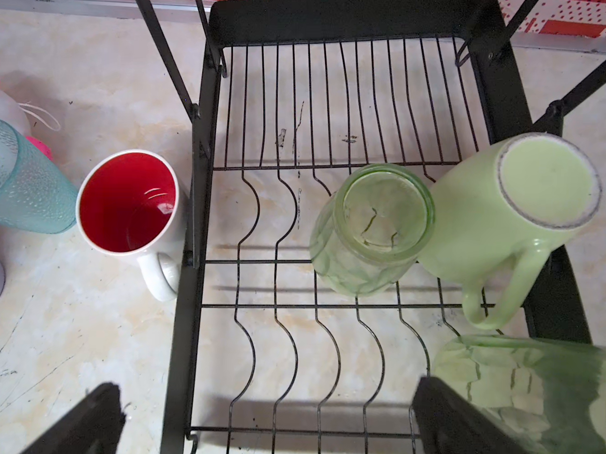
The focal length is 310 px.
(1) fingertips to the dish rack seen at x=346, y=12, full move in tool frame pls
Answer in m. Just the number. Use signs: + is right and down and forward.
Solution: [0.080, -0.138, 0.316]
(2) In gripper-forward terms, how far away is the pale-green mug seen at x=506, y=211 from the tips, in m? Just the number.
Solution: 0.101
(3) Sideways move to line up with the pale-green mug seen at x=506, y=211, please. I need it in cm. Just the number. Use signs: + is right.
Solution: 13.7
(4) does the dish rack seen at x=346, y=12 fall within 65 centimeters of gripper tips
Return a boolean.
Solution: True
